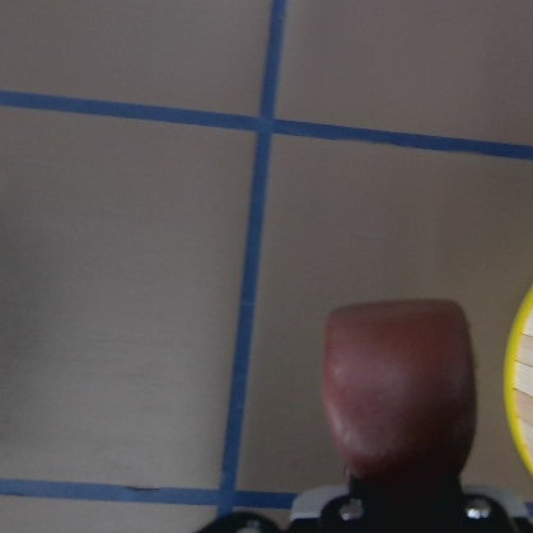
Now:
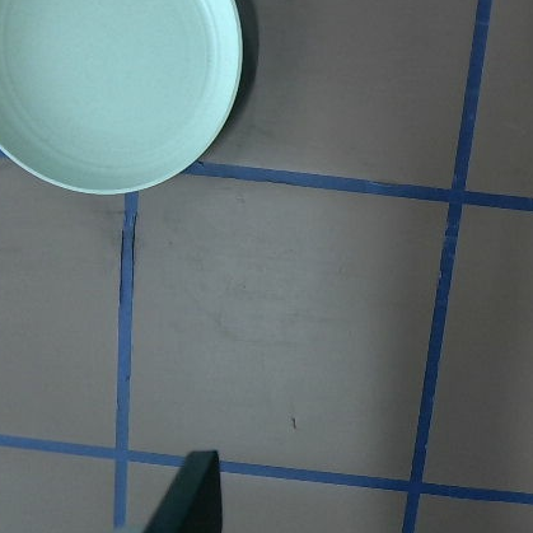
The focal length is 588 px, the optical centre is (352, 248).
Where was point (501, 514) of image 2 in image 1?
out of view
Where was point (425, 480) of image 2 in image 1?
out of view
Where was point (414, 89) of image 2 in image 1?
[172, 378]
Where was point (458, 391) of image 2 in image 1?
out of view
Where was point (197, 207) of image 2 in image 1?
out of view
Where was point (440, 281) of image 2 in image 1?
out of view
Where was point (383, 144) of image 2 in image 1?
[137, 441]
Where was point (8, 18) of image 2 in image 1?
out of view
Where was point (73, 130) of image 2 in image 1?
out of view
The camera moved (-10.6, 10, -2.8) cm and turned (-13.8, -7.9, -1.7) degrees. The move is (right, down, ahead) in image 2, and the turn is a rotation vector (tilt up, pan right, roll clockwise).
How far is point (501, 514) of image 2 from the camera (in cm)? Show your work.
Same point in image 1: out of view, so can't triangulate
Depth ≈ 48.4 cm
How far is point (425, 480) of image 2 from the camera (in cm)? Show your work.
Same point in image 1: out of view, so can't triangulate
Depth ≈ 48.0 cm
